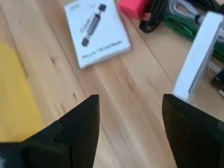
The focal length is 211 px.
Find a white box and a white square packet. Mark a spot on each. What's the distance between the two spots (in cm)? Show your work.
White box: at (197, 55), depth ~ 18.9 cm
White square packet: at (98, 26), depth ~ 33.9 cm
Offset in the image plane ~ 11.5 cm
Depth offset = 33.9 - 18.9 = 15.0 cm
Straight-line distance = sqrt(offset in the image plane**2 + depth offset**2) = sqrt(11.5**2 + 15.0**2) = 18.9 cm
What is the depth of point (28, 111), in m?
0.349
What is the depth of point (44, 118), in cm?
34.2
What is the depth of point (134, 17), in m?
0.335
